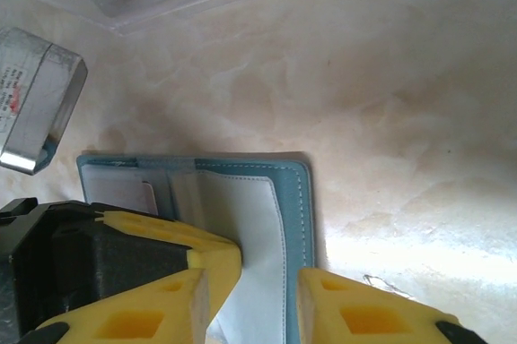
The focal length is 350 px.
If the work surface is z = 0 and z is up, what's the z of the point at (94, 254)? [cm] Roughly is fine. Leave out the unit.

6

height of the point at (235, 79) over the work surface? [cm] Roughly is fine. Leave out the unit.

0

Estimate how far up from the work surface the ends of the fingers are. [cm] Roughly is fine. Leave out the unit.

6

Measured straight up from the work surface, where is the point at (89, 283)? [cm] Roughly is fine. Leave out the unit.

7

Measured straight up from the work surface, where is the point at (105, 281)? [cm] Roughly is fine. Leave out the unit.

6

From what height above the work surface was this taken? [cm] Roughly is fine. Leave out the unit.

12

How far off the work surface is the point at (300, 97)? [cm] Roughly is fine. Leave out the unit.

0

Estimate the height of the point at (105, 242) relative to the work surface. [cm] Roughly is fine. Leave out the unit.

6

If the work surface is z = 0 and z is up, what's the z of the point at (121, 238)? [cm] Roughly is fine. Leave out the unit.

6

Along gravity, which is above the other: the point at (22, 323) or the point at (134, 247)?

point at (22, 323)

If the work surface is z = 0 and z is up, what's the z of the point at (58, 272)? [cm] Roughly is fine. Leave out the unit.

7

